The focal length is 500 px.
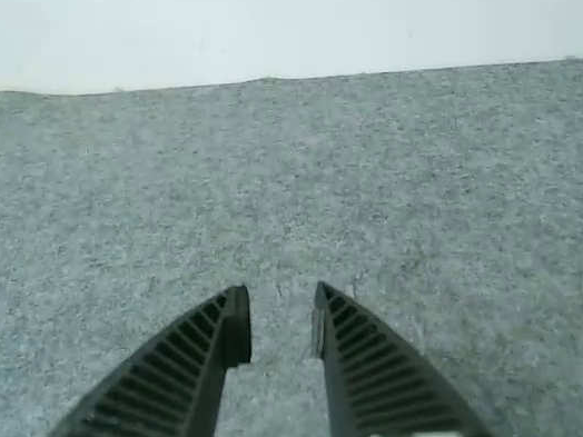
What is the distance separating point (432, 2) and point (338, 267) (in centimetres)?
24.5

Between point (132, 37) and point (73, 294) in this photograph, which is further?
point (132, 37)

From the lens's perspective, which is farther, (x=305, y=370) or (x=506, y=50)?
(x=506, y=50)

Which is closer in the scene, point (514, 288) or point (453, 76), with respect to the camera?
point (514, 288)

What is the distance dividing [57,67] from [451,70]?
14.41 inches

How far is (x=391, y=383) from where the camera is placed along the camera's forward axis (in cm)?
9.6

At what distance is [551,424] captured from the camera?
0.270 m

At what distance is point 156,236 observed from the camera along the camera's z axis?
0.358 metres

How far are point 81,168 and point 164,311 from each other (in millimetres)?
152

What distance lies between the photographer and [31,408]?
279mm

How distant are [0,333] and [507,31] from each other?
456mm

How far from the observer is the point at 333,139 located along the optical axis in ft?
1.333

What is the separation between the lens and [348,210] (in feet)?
1.196

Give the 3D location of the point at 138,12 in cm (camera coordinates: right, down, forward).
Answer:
(-13.2, -17.8, 43.2)

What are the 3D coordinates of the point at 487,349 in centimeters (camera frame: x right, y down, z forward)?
(11.1, 7.5, 29.5)

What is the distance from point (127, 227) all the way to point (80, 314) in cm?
7.2

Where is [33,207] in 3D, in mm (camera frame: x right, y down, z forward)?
(-192, -8, 372)

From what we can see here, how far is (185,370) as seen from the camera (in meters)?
0.100

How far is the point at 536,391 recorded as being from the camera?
27.9 cm

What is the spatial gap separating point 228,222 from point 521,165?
22.6cm

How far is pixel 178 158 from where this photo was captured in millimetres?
400
